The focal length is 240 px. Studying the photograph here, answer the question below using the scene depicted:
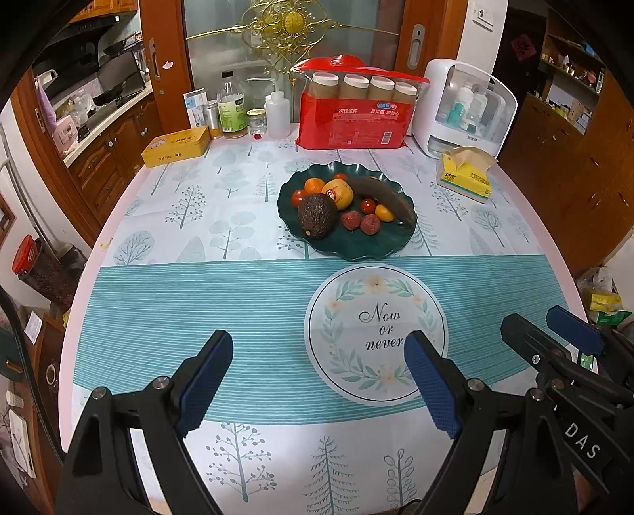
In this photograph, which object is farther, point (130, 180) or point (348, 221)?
point (130, 180)

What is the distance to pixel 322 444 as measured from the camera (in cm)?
22.6

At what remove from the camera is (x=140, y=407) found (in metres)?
0.06

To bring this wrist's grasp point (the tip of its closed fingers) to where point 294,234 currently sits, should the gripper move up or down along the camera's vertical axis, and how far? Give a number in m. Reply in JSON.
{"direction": "up", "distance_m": 0.084}

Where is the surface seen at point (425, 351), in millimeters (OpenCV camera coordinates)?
(46, 35, 92)

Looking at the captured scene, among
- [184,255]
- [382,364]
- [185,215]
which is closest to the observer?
[382,364]

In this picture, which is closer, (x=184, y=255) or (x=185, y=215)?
(x=184, y=255)

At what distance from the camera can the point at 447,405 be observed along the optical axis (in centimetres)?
6.6

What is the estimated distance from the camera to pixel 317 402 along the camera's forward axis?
0.26 meters

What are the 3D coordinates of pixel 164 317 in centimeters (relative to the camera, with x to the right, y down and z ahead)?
(-21.9, 7.0, 29.9)

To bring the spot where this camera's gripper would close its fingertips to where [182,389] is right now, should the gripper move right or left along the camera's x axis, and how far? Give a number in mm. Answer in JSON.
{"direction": "left", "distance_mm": 47}

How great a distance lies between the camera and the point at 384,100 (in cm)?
44.3

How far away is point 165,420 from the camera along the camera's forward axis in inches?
2.12

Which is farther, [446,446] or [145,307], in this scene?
[145,307]

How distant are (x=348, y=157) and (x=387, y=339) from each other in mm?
429

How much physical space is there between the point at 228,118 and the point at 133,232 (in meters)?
0.38

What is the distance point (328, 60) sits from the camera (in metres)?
0.38

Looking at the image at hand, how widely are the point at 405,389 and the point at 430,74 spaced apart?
2.256 feet

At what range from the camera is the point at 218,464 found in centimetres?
20.0

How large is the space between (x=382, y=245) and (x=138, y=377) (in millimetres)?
415

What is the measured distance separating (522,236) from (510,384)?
0.37 meters

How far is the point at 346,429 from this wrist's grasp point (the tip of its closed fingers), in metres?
0.19

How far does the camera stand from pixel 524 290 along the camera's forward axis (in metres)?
0.35

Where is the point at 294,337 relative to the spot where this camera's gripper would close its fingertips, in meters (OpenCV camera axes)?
(-0.026, 0.053, 0.168)

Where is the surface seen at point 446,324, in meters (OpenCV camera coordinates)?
(0.191, 0.082, 0.314)

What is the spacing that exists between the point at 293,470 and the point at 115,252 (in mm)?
473

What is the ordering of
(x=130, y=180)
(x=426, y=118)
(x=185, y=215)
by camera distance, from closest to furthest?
(x=185, y=215), (x=426, y=118), (x=130, y=180)
